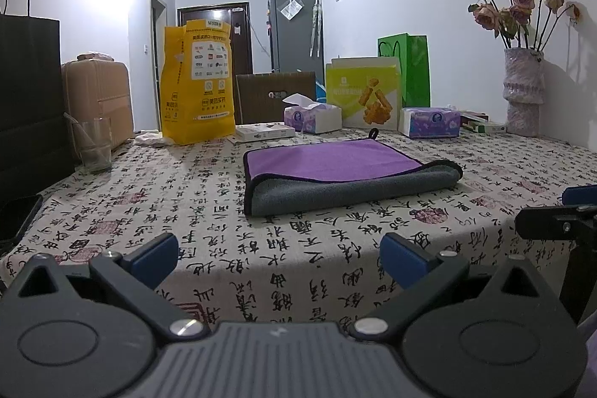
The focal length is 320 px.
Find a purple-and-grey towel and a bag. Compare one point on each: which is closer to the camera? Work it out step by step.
Purple-and-grey towel: pixel (294, 178), depth ≈ 39.4 cm
Bag: pixel (196, 84), depth ≈ 73.2 cm
Compare the depths: 39.4 < 73.2
Answer: purple-and-grey towel
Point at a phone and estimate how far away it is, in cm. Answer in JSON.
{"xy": [15, 222], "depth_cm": 30.4}
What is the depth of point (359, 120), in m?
0.851
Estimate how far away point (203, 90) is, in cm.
74.4
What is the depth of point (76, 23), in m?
2.499
